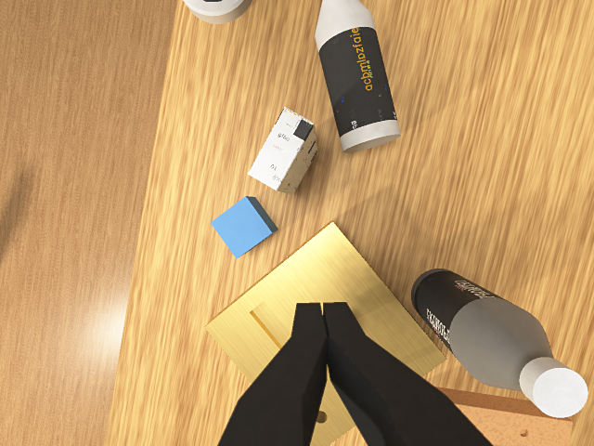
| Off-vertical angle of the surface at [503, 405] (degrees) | 0 |
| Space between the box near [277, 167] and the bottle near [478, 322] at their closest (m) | 0.179 |
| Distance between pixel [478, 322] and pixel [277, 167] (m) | 0.192 |
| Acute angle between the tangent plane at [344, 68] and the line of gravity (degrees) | 65 |
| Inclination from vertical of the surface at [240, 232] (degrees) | 90 |
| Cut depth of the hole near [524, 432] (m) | 0.005 |
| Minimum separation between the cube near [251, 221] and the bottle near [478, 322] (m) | 0.175 |
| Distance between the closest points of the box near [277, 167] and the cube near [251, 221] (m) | 0.028 |
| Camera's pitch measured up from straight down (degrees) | 6 |
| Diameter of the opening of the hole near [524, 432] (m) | 0.009 |
